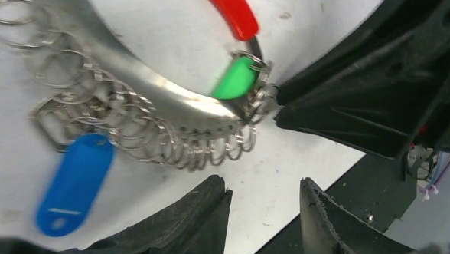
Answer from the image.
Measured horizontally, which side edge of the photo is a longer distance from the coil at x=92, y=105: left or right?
Right.

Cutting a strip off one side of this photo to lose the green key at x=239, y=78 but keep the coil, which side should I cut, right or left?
Right.

